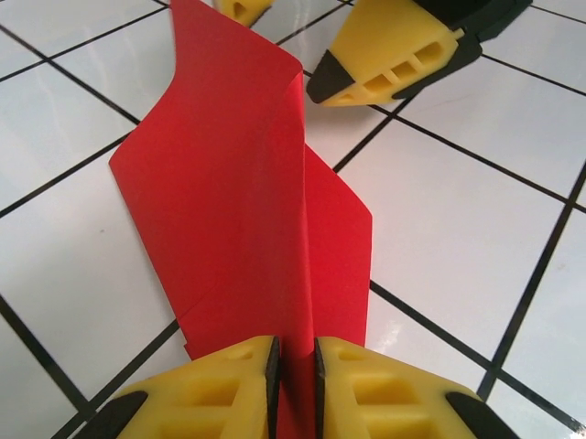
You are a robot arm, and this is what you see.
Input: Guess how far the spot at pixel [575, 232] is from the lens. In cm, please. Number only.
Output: 16.5
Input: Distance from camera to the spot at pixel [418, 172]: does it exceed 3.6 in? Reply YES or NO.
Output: YES
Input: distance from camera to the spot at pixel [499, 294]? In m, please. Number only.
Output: 0.146
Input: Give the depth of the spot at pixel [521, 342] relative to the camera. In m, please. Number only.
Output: 0.135
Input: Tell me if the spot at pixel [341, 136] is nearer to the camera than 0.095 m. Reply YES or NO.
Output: NO
